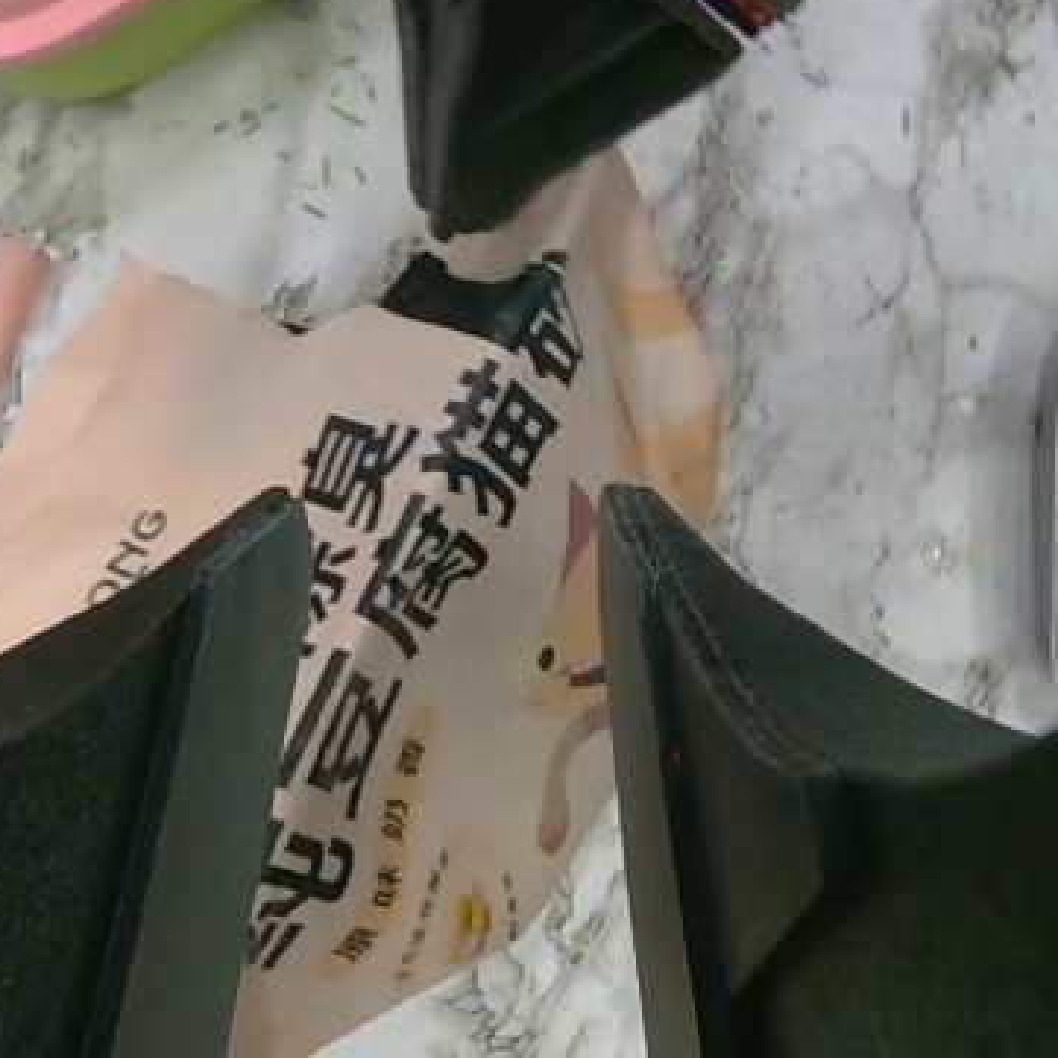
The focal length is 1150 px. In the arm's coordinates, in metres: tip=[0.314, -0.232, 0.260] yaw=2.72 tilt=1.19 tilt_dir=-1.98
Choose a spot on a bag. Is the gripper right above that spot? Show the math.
Bag: pixel (411, 622)
Going straight down, the gripper lands at: (483, 598)
Error right in the image ≈ -0.014 m
Error up in the image ≈ -0.006 m
Image right, in the arm's axes = (cos(yaw), sin(yaw)) = (cos(2.72), sin(2.72)) = (-0.912, 0.409)
Image up, in the arm's axes = (-sin(yaw), cos(yaw)) = (-0.409, -0.912)
Move = error right × image right + error up × image up = -0.014 × (-0.912, 0.409) + (-0.006) × (-0.409, -0.912) = (0.015, 0.000) m
New position = tip + move = (0.314, -0.232) + (0.015, 0.000) = (0.329, -0.232) m
Length of the move = √(0.015² + 0.000²) = 0.015 m
Lined up (within 0.02 m)? 0.015 < 0.02, so yes
